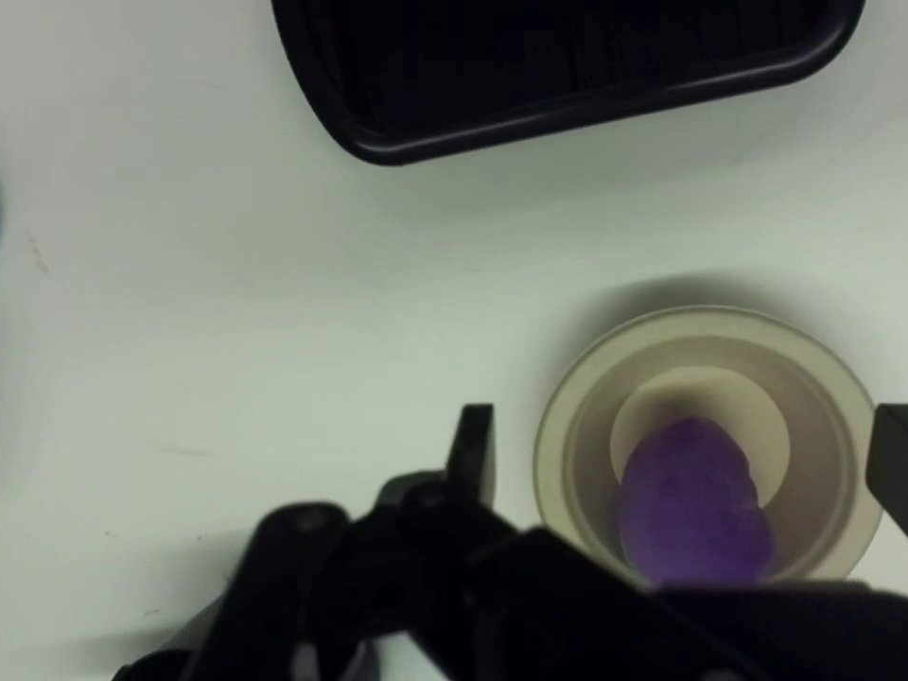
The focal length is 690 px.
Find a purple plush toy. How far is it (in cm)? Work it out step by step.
Pixel: (692, 518)
Endpoints: (621, 535), (755, 488)
Span in the image = sqrt((755 - 621)^2 + (535 - 488)^2) = 142 px
Actual span: about 6.2 cm
Depth = focal length * actual span / span in the image = 690 * 6.2 / 142 = 30.1 cm
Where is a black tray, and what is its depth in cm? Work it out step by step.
Pixel: (436, 77)
Endpoints: (300, 82), (789, 82)
Span in the image = 789 - 300 = 489 px
Actual span: about 21.7 cm
Depth = focal length * actual span / span in the image = 690 * 21.7 / 489 = 30.6 cm
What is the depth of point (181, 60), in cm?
35.1
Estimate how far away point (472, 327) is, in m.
0.359
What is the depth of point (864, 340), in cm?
33.4
